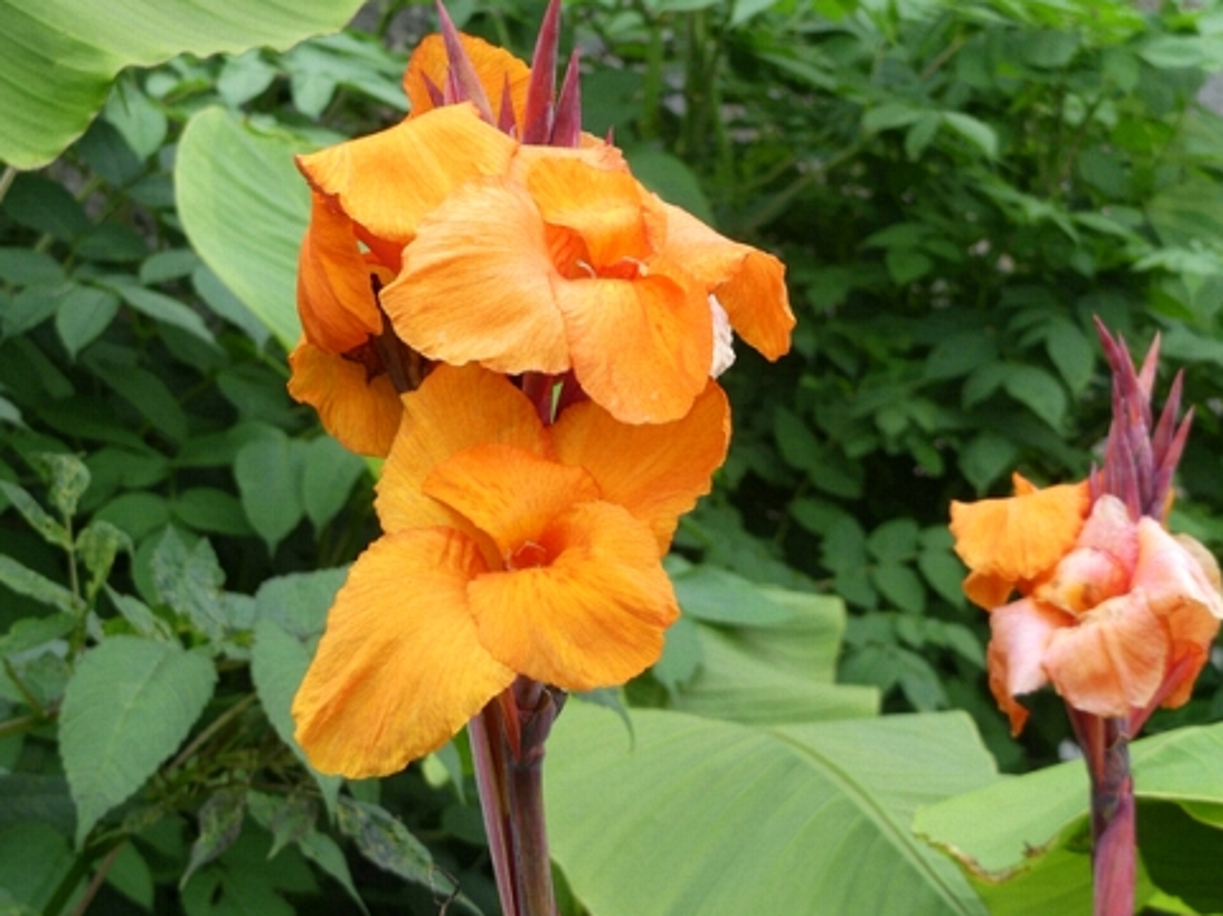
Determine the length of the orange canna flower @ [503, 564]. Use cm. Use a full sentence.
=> The overall length of the orange canna flower @ [503, 564] works out to 13.7 centimeters.
